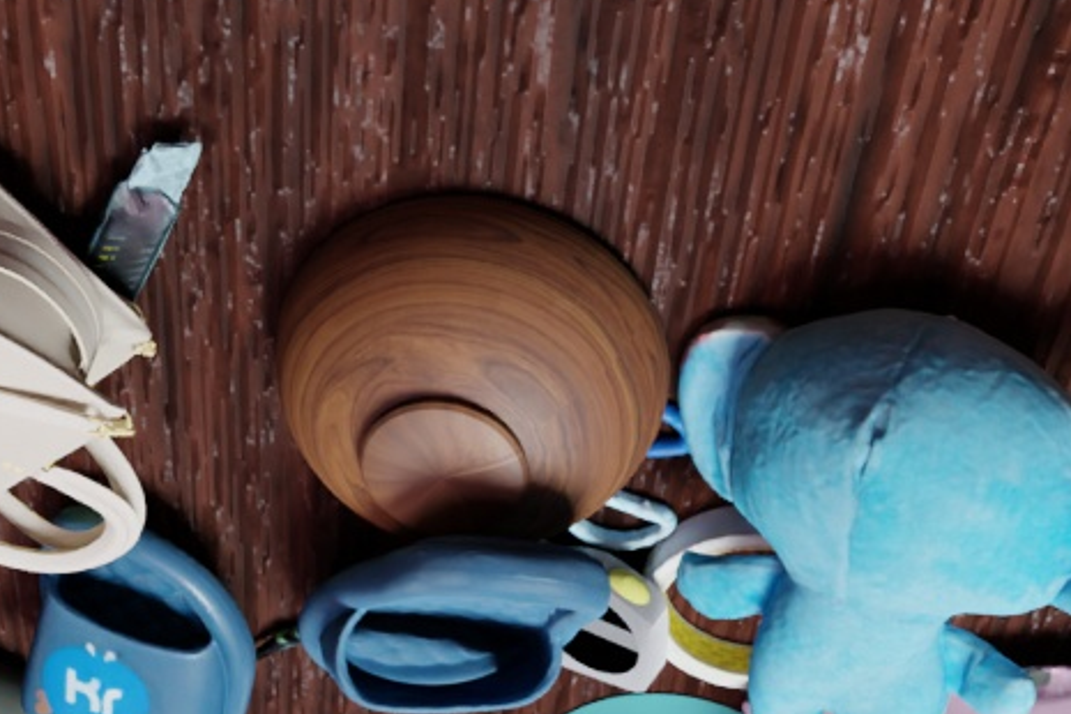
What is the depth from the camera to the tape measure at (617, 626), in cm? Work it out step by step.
Edge pixels: (616, 555), (616, 688)
Real size across the view ~ 5.5 cm
Apparent size = 688 - 555 = 133 px
Focal length ~ 2110 px
Depth = focal length * real size / apparent size = 2110 * 5.5 / 133 = 87.3 cm
